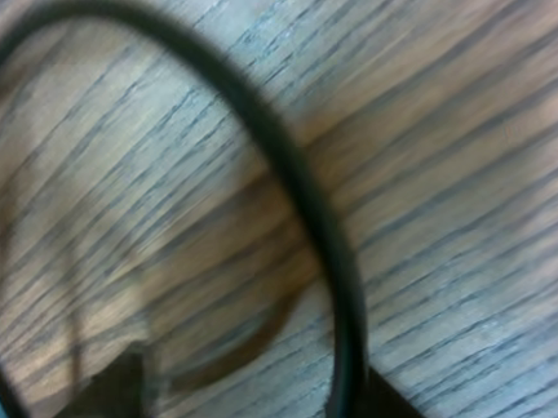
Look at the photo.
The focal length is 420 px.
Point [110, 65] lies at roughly 9.7 cm from the camera.
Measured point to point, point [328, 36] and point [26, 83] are 7.4 cm apart.
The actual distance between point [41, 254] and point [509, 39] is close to 12.4 cm.
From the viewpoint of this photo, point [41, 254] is 10.9 cm away.
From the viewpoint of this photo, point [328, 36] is 9.3 cm away.
